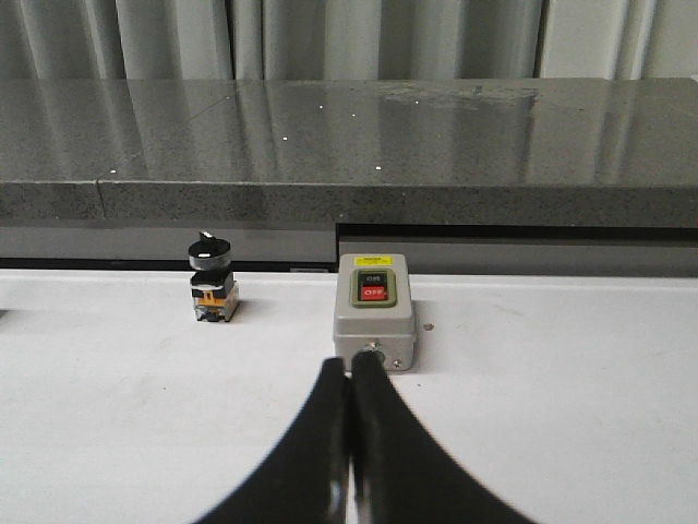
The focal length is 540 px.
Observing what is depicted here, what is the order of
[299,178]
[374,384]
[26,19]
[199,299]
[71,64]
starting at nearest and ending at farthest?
1. [374,384]
2. [199,299]
3. [299,178]
4. [26,19]
5. [71,64]

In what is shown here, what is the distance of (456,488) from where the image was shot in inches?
2.63

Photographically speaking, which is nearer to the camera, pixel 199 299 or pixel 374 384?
pixel 374 384

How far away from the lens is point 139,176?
521 millimetres

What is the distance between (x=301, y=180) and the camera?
50.6cm

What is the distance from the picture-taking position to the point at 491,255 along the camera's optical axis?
20.81 inches

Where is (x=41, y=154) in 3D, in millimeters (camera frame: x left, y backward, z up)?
(333, -594, 104)

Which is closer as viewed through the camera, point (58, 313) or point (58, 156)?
point (58, 313)

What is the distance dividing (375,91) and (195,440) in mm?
726

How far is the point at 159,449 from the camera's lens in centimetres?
33.9

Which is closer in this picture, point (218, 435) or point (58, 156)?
point (218, 435)

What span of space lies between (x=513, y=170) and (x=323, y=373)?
0.460 metres

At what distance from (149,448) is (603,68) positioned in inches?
40.71

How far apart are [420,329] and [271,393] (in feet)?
0.455

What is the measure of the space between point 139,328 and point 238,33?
0.746 meters

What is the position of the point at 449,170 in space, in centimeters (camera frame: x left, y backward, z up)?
(-10.2, -52.4, 7.6)

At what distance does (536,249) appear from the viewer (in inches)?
20.54

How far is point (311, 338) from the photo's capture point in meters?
0.442

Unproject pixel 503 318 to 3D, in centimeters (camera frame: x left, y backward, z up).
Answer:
(-13.6, -46.3, -5.9)

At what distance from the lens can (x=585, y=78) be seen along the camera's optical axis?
1.039 meters

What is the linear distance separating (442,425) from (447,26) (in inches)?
34.97

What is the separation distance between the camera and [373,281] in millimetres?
418

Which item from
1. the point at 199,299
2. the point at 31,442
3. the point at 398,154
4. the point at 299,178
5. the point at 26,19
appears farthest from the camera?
the point at 26,19
